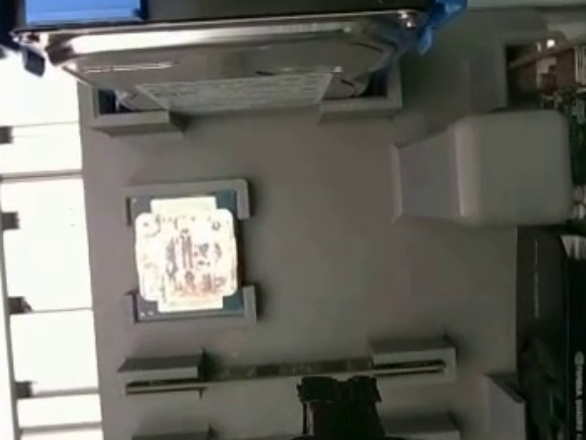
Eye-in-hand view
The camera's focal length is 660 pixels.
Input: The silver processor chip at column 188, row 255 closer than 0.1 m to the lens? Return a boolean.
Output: False
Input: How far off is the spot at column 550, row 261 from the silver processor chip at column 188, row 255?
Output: 0.147 m.
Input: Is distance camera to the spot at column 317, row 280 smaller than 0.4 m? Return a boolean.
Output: True
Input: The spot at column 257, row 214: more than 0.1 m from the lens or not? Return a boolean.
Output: True
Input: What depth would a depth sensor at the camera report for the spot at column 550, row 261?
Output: 0.242 m.
